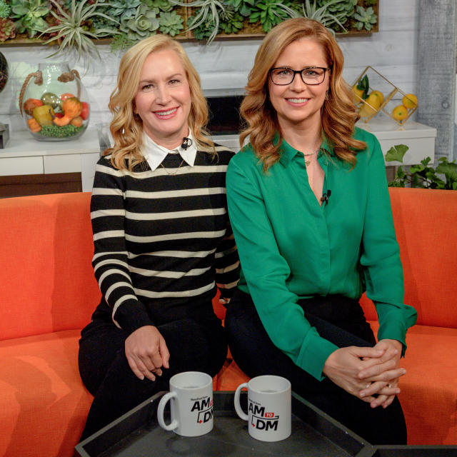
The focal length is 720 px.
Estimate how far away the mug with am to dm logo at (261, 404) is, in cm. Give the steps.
Endpoints: (263, 375), (263, 442)
True span: about 13.0 cm
Apparent span = 442 - 375 = 67 px
Distance from the camera = focal length * true span / apparent span = 720 * 13.0 / 67 = 139.7 cm
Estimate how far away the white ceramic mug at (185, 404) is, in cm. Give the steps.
Endpoints: (185, 372), (185, 437)
True span: about 12.8 cm
Apparent span = 437 - 372 = 65 px
Distance from the camera = focal length * true span / apparent span = 720 * 12.8 / 65 = 141.8 cm
